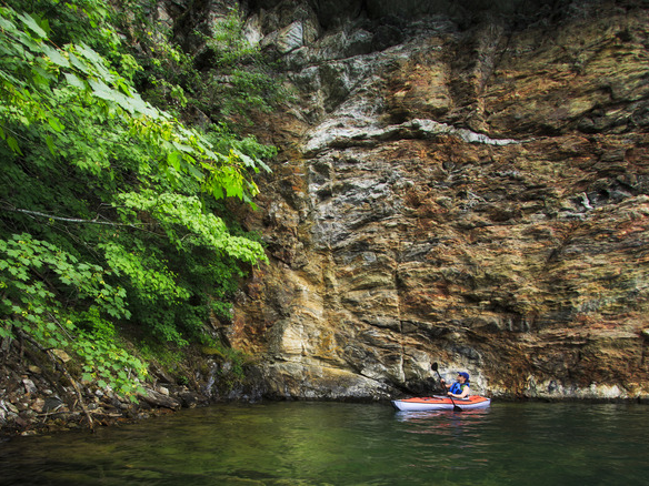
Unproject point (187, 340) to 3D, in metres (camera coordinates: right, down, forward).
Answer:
(-4.10, 2.89, 11.82)

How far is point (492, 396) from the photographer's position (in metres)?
12.6

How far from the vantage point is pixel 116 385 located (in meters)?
3.88

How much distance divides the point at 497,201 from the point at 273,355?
30.9 feet

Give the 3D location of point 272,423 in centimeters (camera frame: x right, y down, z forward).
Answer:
(-107, 373, 819)

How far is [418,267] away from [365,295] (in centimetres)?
212

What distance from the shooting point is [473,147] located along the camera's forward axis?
1473 centimetres

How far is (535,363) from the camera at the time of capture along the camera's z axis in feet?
40.6

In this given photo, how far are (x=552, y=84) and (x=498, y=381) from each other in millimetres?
10674

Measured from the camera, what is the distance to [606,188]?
42.6ft

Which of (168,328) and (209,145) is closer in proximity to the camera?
(209,145)

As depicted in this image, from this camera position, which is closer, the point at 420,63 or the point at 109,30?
the point at 109,30

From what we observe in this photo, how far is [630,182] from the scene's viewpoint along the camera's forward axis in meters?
12.7

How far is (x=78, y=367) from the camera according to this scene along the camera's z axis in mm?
7702

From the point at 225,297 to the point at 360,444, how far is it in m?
8.46

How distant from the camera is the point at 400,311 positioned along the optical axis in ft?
44.9

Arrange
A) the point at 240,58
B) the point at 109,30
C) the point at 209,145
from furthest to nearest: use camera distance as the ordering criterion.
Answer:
the point at 240,58 → the point at 109,30 → the point at 209,145

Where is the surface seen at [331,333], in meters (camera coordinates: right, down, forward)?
(0.24, 3.13, 13.74)

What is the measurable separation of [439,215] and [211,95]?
938cm

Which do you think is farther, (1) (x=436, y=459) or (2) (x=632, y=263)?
(2) (x=632, y=263)

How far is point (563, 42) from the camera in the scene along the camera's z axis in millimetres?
14713

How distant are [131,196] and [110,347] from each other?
12.9ft

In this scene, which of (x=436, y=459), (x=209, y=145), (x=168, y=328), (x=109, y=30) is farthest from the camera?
(x=168, y=328)
